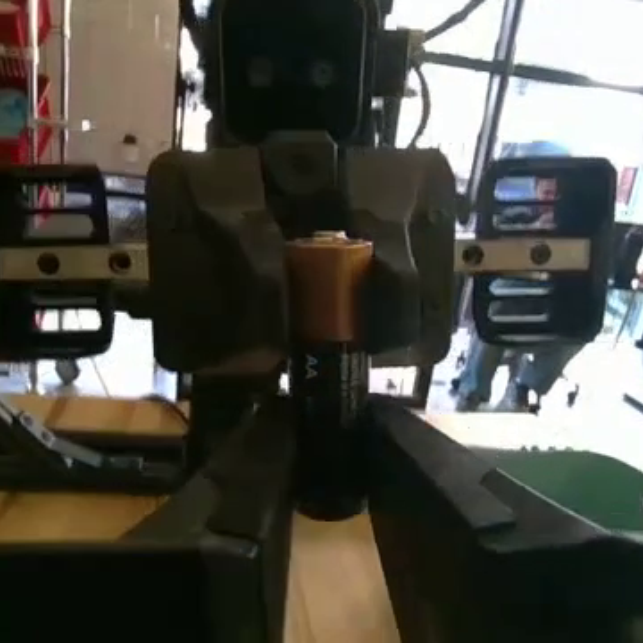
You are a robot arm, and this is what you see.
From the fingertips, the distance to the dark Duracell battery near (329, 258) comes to 3.4 centimetres.
